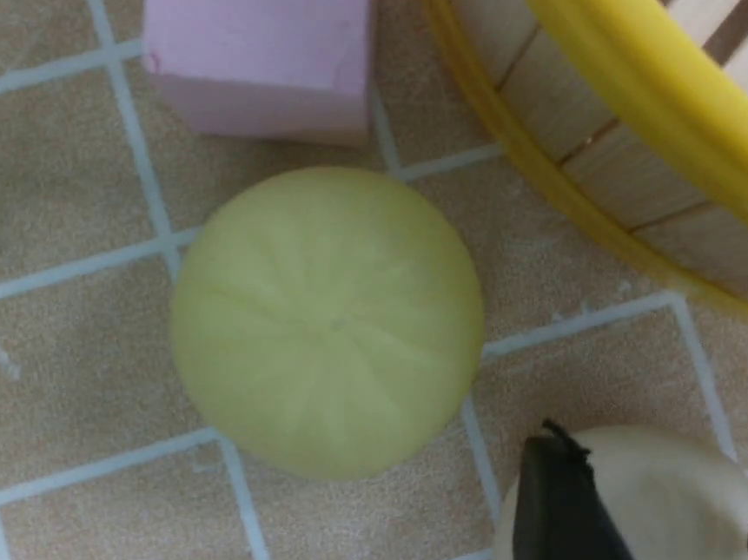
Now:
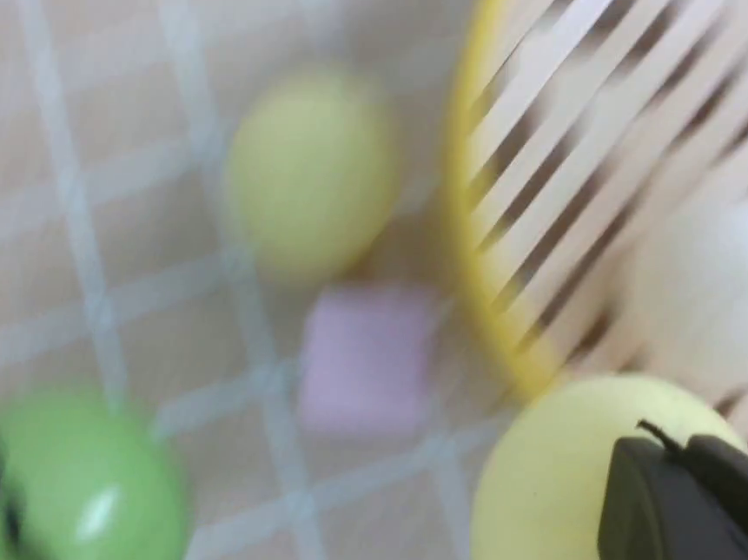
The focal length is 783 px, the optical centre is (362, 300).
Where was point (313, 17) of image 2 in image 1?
out of view
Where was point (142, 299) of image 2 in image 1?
out of view
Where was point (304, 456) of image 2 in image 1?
[172, 195]
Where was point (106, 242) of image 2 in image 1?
out of view
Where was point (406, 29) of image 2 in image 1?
out of view
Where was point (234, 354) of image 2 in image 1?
[61, 26]
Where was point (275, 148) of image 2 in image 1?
out of view
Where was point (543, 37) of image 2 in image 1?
out of view
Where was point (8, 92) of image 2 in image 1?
out of view
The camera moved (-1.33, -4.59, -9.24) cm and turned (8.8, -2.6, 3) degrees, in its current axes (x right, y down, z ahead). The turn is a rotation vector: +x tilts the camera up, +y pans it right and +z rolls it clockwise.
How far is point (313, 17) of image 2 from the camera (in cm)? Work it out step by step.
Same point in image 1: out of view, so can't triangulate
Depth by eye ≈ 27.6 cm
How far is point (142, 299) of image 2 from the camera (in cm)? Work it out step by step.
Same point in image 1: out of view, so can't triangulate
Depth by eye ≈ 26.7 cm
